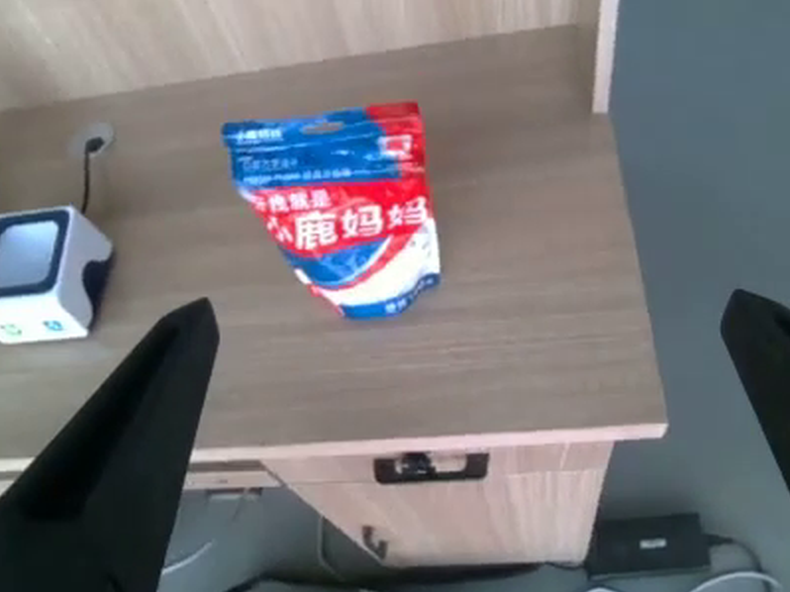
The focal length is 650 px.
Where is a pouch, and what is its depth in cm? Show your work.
Location: (345, 210)
Endpoints: (265, 225), (432, 204)
Size in pixels = √((432 − 265)² + (225 − 204)²) = 168 px
Real size ≈ 13.0 cm
Depth = focal length × real size / size in pixels = 650 × 13.0 / 168 = 50.3 cm
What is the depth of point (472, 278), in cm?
58.0
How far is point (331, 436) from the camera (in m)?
0.53
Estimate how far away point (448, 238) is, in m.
0.60
